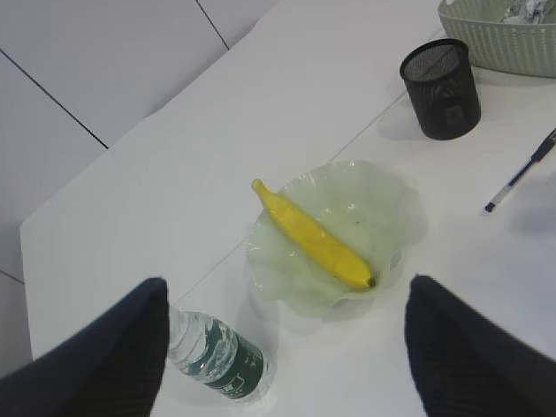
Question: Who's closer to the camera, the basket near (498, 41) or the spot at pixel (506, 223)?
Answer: spot at pixel (506, 223)

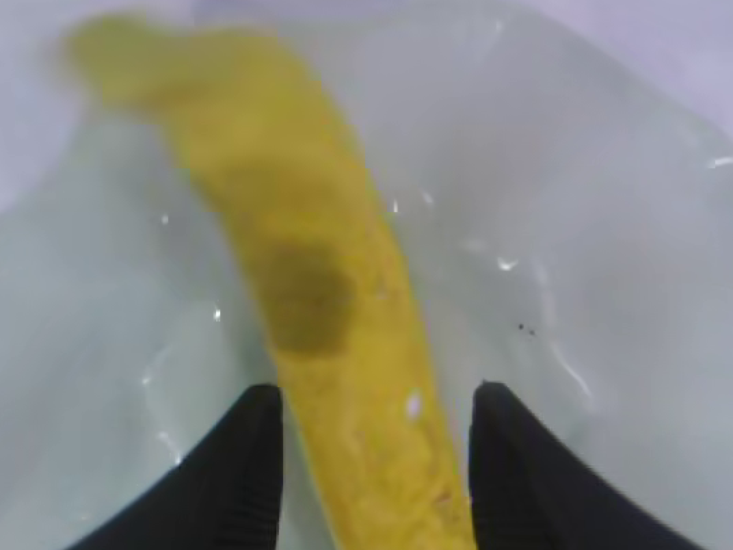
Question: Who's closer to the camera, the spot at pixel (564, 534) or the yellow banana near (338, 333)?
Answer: spot at pixel (564, 534)

